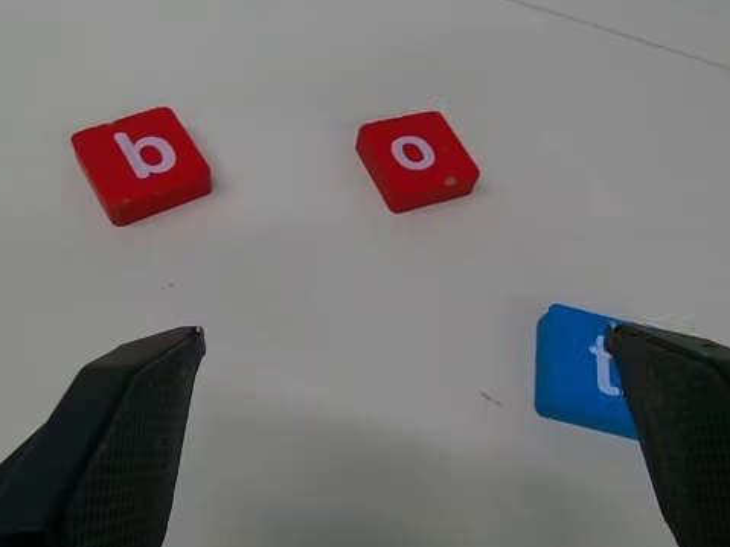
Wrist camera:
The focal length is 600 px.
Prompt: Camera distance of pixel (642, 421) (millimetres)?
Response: 94 millimetres

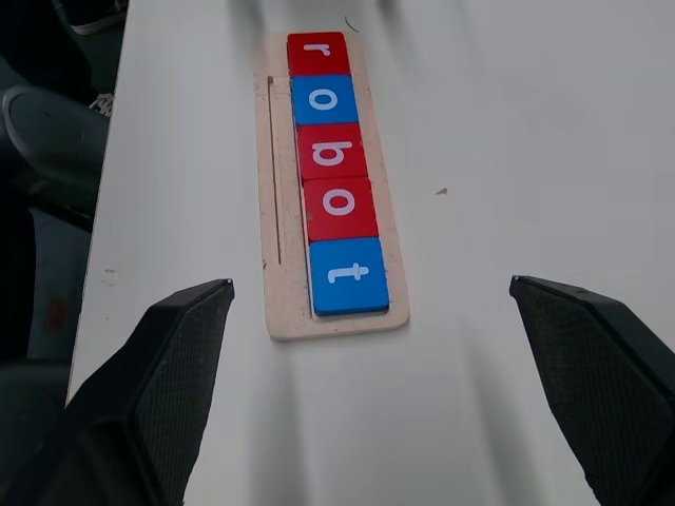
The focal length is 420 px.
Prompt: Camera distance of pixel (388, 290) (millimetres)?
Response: 175 millimetres

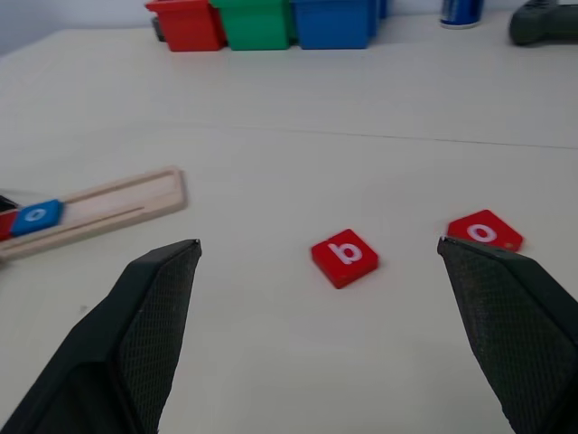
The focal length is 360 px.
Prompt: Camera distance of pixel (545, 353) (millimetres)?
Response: 62 millimetres

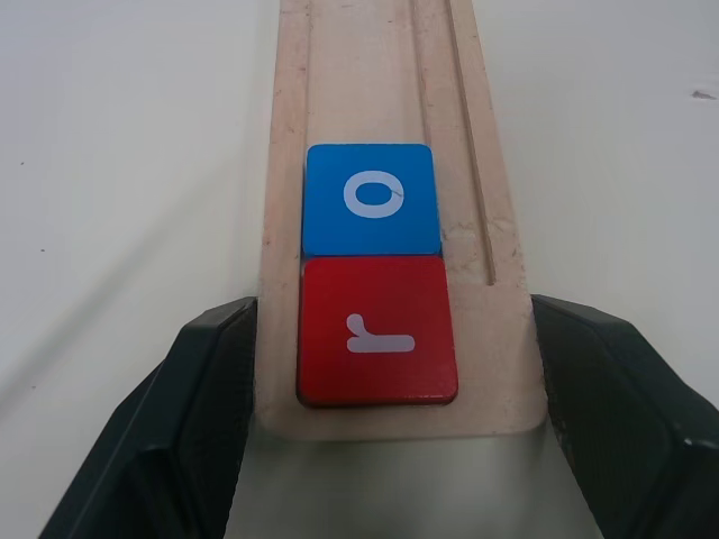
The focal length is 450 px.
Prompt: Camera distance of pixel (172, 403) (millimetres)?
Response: 65 millimetres

